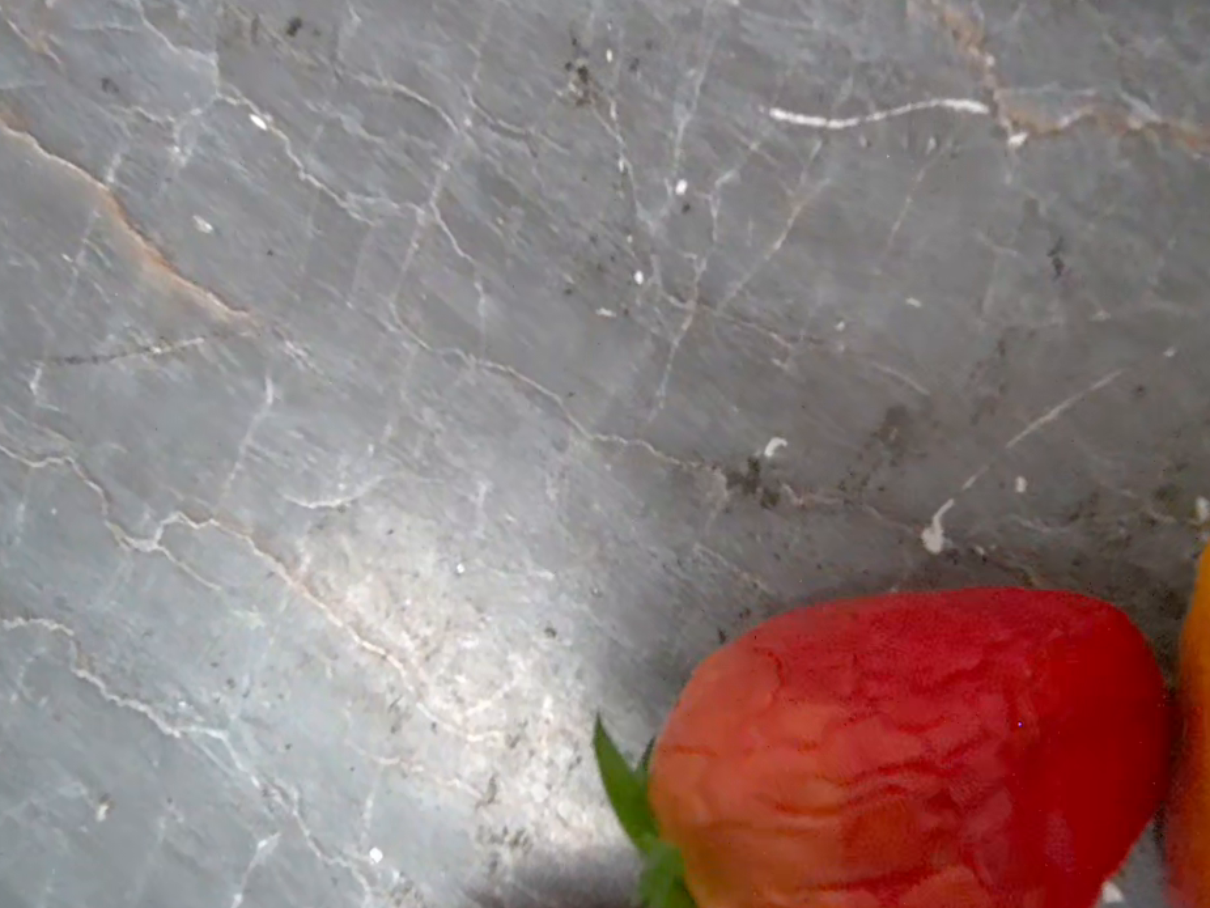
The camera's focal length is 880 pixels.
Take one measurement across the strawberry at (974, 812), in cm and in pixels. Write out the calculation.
Actual span ≈ 6.6 cm
Edges: (684, 877), (1167, 770)
Span in pixels = √((1167 - 684)² + (877 - 770)²) = 495 px
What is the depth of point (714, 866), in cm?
10.8
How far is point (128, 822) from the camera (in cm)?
15.9
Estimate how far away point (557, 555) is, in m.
0.14
